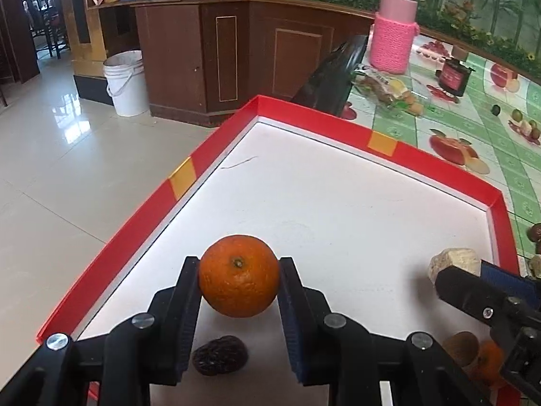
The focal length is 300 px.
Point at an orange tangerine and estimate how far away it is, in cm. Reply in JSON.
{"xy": [238, 275], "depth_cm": 10.1}
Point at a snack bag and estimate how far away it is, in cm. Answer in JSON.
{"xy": [383, 88], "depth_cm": 32.7}
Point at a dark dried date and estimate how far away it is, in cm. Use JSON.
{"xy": [219, 356], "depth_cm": 12.1}
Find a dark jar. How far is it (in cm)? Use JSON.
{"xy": [455, 74], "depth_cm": 39.5}
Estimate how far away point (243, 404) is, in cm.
11.5
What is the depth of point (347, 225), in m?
0.20
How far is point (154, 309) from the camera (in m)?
0.09
